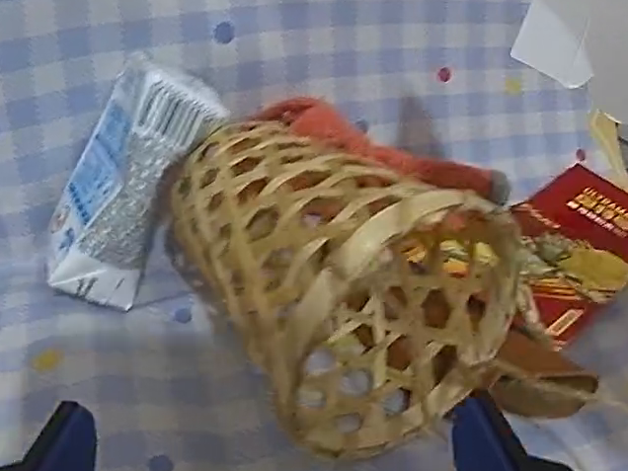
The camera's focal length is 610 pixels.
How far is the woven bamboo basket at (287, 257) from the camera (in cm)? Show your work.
Actual size ≈ 8.7 cm
Edges: (281, 423), (374, 164)
Size in pixels = sqrt((374 - 281)^2 + (423 - 164)^2) = 275 px
Depth = focal length * actual size / size in pixels = 610 * 8.7 / 275 = 19.3 cm
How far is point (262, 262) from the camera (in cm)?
19.2
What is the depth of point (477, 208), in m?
0.17
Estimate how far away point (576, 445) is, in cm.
20.6
